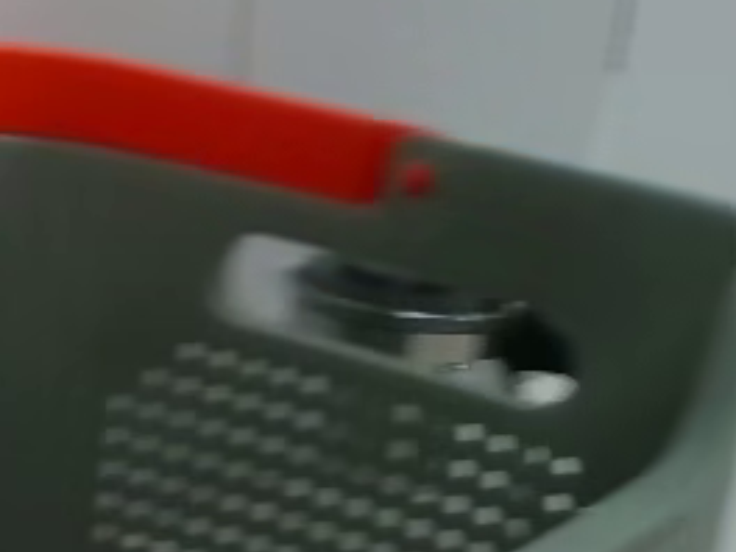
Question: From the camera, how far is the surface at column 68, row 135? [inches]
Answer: Around 19.3 in.

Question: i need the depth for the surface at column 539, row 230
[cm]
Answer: Around 42.8 cm.

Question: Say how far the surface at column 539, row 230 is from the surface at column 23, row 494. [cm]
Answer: Around 17.7 cm.

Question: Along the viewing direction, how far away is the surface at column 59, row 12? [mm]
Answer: Around 571 mm.

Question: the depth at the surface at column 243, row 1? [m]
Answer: Around 0.652 m.

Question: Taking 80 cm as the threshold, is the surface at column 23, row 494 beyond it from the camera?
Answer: No.

